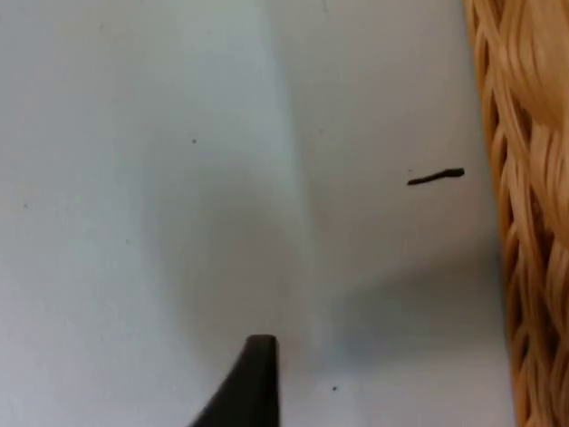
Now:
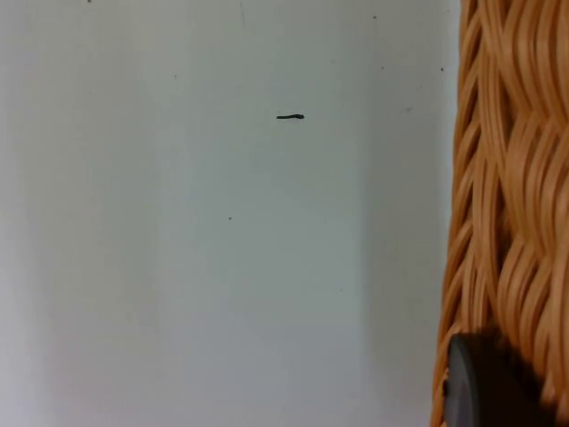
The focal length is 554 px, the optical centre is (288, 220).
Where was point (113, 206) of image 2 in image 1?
[107, 405]
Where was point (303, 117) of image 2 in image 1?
[461, 173]
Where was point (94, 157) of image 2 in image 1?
[57, 321]
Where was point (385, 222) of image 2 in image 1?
out of view
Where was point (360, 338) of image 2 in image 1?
out of view
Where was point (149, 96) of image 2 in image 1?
[149, 186]
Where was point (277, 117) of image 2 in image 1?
[410, 182]
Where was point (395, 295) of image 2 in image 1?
out of view
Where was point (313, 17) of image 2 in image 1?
out of view
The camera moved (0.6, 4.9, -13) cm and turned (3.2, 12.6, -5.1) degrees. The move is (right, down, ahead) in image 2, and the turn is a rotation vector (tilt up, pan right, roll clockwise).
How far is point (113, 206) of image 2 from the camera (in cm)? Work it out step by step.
Same point in image 1: (107, 405)
Lens distortion: small
Corrected for the turn = (107, 405) rotated by (-3.2, -12.6, 5.1) degrees = (-67, 438)
Shift in y = 438 - 206 = 232 px
Pixels from centre = 438 - 220 = 218 px
Depth = (focal length · move down - pixels from centre · move ahead) / shift = (554 · 4.9 - 218 · (-13)) / 232 = (2714.6 - (-2834)) / 232 = 5548.6 / 232 = 23.9 cm
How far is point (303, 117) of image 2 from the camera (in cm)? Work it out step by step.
Same point in image 1: (461, 173)
Lens distortion: small
Corrected for the turn = (461, 173) rotated by (-3.2, -12.6, 5.1) degrees = (336, 215)
Shift in y = 215 - 117 = 98 px
Pixels from centre = 215 - 220 = -5 px
Depth = (focal length · move down - pixels from centre · move ahead) / shift = (554 · 4.9 - (-5) · (-13)) / 98 = (2714.6 - 65) / 98 = 2649.6 / 98 = 27.0 cm
